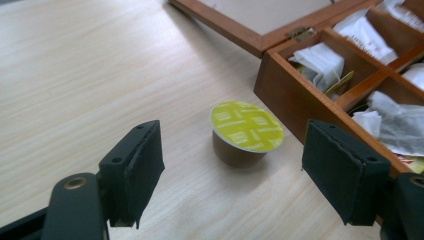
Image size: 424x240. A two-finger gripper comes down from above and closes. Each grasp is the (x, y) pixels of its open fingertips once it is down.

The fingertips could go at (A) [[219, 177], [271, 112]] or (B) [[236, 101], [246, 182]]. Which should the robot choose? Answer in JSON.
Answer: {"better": "B", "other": "blocked"}

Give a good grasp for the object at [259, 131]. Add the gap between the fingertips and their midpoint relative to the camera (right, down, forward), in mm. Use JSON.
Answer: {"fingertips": [[204, 108], [278, 176]], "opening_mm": 81, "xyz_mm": [21, 16, 174]}

